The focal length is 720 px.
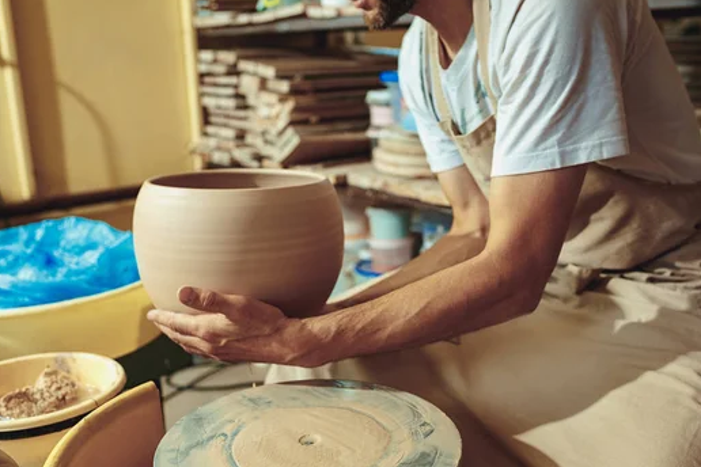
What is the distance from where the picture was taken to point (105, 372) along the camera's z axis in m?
1.24

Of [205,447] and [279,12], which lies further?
[279,12]

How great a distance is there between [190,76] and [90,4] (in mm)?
479

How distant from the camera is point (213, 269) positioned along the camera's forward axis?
1.04 m

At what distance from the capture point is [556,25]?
106cm

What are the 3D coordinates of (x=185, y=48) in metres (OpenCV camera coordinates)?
(-0.69, -0.78, 3.02)

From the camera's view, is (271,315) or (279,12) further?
(279,12)

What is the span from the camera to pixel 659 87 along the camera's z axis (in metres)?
1.27

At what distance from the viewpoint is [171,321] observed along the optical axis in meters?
1.10

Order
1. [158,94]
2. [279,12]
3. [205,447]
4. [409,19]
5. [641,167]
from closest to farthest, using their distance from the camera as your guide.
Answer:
[205,447]
[641,167]
[409,19]
[279,12]
[158,94]

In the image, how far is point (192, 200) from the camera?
103cm

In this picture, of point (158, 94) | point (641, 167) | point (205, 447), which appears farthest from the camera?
point (158, 94)

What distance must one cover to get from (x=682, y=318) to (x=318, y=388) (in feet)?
2.18

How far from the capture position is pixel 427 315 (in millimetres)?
1065

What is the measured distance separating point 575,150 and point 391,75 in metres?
1.31

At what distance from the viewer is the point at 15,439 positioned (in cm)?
106

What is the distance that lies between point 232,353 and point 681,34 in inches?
82.8

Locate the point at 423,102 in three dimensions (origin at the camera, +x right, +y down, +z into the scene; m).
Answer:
(0.15, -0.28, 1.52)

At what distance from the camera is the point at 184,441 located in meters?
0.91

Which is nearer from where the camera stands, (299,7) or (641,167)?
(641,167)

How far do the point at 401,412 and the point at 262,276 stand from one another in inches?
11.0

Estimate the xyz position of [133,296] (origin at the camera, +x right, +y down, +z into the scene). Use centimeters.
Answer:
(-43, 12, 142)

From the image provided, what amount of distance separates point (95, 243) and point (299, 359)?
3.00 feet
